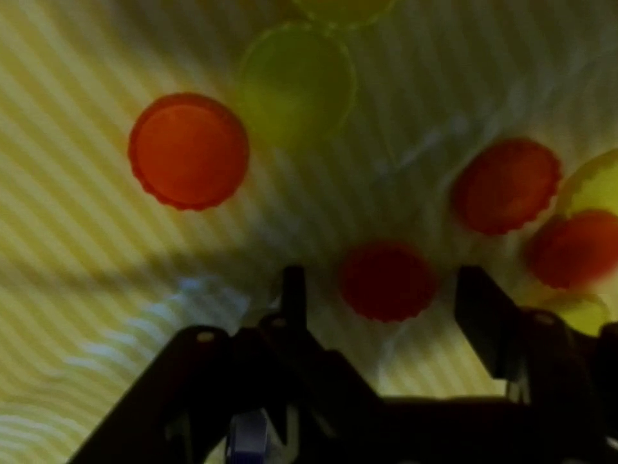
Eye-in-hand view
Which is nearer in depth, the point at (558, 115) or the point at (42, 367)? the point at (558, 115)
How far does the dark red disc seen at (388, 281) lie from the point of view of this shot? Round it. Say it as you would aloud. sixteen centimetres
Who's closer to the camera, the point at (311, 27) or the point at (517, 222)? the point at (311, 27)
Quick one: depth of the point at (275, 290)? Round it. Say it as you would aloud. sixteen centimetres
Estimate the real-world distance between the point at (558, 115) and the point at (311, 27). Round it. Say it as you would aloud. seven centimetres
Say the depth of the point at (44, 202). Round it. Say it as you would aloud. thirteen centimetres
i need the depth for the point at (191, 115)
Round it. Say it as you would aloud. twelve centimetres
